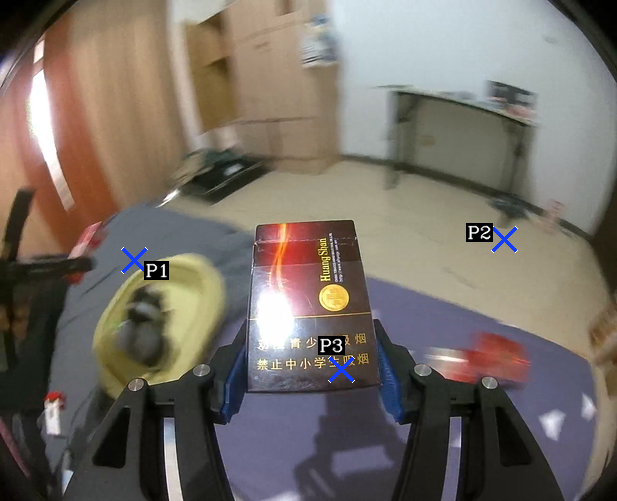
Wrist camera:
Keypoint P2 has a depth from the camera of 100.0 centimetres.
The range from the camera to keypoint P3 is 8.4 centimetres.
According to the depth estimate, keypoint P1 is 43.0 centimetres from the camera.
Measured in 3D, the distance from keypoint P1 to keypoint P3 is 53.7 centimetres.
